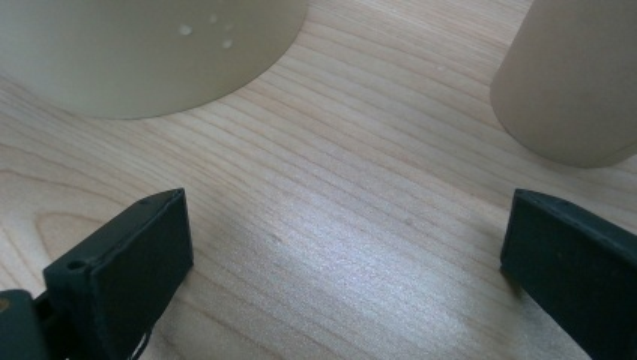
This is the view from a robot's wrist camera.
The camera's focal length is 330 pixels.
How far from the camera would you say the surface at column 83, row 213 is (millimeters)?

105 mm

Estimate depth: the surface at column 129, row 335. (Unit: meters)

0.060 m

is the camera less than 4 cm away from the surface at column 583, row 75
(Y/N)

N

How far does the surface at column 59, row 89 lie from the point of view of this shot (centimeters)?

10.7 cm

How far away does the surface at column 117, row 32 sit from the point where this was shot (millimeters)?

87 mm

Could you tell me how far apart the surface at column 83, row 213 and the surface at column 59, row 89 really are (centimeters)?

4.2 cm

